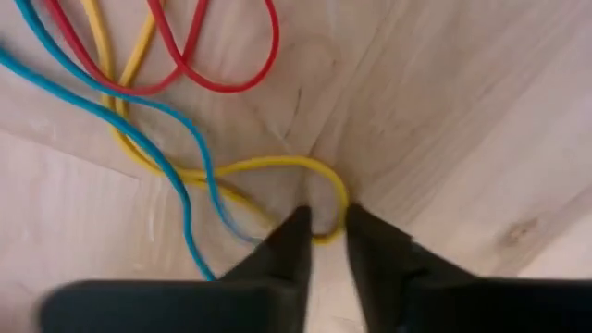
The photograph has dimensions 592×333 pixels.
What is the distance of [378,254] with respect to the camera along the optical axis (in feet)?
0.225

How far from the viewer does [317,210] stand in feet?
0.329

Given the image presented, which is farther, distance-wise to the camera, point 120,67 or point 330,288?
point 330,288

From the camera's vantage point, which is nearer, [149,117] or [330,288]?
[149,117]

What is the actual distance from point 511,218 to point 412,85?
0.063 metres

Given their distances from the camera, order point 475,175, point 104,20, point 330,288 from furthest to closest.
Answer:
point 330,288
point 475,175
point 104,20

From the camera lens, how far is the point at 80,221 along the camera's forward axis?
10.2 centimetres

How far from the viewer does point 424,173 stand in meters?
0.094

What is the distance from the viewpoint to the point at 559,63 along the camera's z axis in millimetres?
78

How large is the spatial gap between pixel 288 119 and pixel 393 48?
0.108 feet

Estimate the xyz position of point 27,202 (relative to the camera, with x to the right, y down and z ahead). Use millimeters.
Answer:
(-90, 11, 98)

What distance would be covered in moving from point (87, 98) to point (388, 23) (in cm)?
8.2

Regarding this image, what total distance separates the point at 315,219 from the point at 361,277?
0.027 m

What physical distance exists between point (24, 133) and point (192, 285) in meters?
0.088

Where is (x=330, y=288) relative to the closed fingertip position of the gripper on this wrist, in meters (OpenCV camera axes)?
(0.003, 0.028, 0.010)

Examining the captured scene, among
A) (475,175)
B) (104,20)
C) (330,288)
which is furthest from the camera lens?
(330,288)

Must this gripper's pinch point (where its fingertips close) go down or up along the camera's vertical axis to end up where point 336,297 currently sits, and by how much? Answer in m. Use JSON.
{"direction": "down", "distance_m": 0.033}

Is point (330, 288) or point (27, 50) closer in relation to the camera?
point (27, 50)

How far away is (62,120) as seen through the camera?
0.276 ft

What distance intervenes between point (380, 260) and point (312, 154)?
3.7cm

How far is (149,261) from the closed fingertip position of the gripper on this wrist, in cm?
6.8

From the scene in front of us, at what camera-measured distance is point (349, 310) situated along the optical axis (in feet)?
0.415

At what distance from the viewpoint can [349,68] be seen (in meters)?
0.078

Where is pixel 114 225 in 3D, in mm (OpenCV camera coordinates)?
(-64, 19, 103)

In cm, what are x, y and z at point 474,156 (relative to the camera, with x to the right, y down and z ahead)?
(5.4, -0.4, 9.1)

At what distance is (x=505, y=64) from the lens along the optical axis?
78mm

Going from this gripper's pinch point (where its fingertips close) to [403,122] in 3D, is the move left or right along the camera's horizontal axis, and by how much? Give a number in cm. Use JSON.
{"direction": "right", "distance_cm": 2.0}
